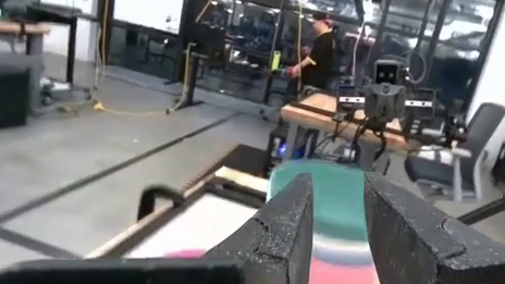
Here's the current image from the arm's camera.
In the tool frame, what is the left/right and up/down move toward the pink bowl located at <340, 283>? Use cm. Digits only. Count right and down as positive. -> +2.3, +21.0
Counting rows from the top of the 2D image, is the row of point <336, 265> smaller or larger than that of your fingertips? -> larger
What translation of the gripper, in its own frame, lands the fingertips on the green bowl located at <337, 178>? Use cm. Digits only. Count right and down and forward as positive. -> +2.5, +13.7, +26.3
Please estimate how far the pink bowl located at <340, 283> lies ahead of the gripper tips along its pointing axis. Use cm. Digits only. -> 18.1
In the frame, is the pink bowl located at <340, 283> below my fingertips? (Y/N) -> Y
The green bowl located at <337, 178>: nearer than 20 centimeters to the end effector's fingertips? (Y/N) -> N
